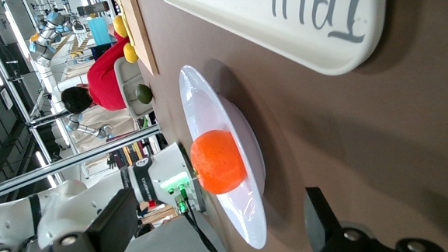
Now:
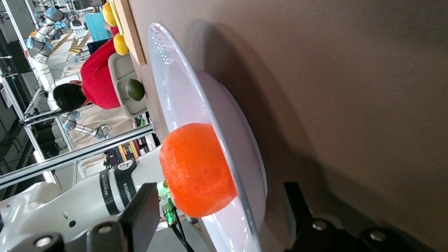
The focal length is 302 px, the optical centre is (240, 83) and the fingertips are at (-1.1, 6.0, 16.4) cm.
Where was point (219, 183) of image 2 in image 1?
[233, 170]
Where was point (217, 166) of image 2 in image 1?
[232, 159]
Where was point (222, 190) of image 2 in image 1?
[235, 174]
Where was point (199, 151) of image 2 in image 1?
[220, 149]
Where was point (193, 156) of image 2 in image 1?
[216, 153]
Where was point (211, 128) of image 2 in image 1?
[228, 134]
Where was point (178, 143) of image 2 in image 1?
[205, 144]
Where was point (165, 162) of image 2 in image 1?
[196, 157]
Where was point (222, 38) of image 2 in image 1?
[234, 76]
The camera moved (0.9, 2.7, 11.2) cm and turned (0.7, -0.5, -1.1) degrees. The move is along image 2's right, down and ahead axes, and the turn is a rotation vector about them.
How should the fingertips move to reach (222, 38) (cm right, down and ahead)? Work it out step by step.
In image 1: (234, 76)
Lens distortion: small
Corrected for the turn = (234, 76) rotated by (-0.7, 0.5, 1.1) degrees = (237, 80)
Shift in y = 80 - 38 = 42 px
Pixels from centre = 80 - 83 = -3 px
Depth = (focal length · move down - pixels from centre · move ahead) / shift = (302 · 2.7 - (-3) · 11.2) / 42 = (815.4 - (-33.6)) / 42 = 849 / 42 = 20.2 cm
Right of the camera = (x - centre x) · depth / focal length = (222 - 240) · 20.2 / 302 = -1.2 cm
Down from the camera = (y - centre y) · depth / focal length = (38 - 83) · 20.2 / 302 = -3.0 cm
From the fingertips = (right, down, depth) - fingertips = (-1.2, -3.0, 20.2) - (-1.1, 6.0, 16.4) = (-0.1, -9.0, 3.8) cm
Between the fingers? no
